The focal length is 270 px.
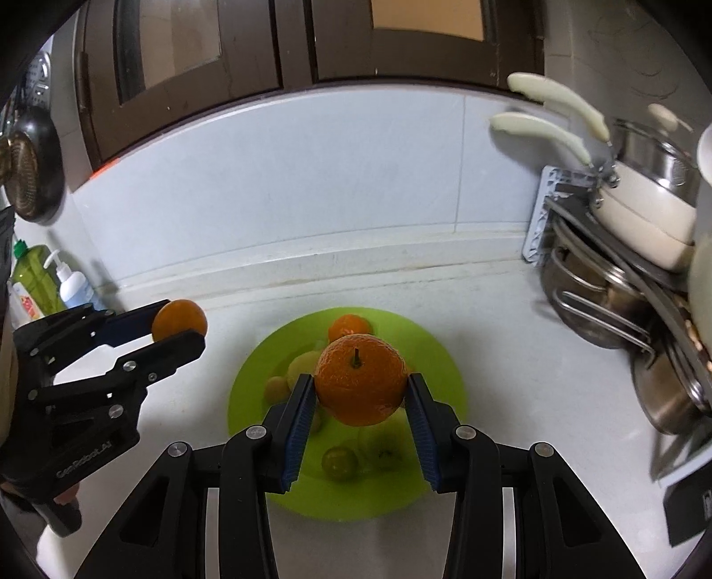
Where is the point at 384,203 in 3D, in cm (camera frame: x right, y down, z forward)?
(3.2, -13.2, 33.8)

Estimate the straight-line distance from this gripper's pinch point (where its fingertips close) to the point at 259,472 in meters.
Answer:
0.072

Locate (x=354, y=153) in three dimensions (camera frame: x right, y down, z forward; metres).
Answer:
(-0.006, -0.180, 0.288)

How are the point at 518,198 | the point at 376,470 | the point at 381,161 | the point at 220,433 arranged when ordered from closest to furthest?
1. the point at 376,470
2. the point at 220,433
3. the point at 381,161
4. the point at 518,198

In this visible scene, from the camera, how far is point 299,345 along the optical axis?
11.42 inches

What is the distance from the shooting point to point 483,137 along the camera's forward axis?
0.910 feet

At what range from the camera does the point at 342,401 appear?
0.103 m

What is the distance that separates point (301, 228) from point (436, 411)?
1.030 ft

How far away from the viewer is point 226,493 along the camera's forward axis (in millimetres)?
50

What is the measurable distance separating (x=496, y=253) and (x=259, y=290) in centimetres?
36.8

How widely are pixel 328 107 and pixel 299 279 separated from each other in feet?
0.775

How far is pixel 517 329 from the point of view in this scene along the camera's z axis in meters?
0.299

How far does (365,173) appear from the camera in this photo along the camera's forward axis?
307mm

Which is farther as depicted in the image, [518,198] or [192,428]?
[518,198]

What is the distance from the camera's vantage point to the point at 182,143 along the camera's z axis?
239mm

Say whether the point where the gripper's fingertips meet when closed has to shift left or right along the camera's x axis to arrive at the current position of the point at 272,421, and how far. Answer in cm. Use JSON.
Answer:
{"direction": "left", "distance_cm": 3.2}

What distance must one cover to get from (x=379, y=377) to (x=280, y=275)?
309mm

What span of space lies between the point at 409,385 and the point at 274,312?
279 mm

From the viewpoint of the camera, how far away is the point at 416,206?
1.130 feet

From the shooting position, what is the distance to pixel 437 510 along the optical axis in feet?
0.560

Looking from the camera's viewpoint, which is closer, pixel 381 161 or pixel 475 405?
pixel 475 405

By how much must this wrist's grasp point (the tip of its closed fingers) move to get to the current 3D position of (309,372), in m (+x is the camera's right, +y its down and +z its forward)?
(-0.043, 0.019, 0.094)

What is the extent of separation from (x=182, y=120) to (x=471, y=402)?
1.674ft

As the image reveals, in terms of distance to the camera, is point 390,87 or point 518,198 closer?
point 390,87

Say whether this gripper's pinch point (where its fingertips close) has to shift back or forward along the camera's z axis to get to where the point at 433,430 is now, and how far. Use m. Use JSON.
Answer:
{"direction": "back", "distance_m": 0.050}

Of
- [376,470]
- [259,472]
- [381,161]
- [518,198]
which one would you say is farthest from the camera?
[518,198]

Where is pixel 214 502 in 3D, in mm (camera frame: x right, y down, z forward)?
(-133, 180, 176)
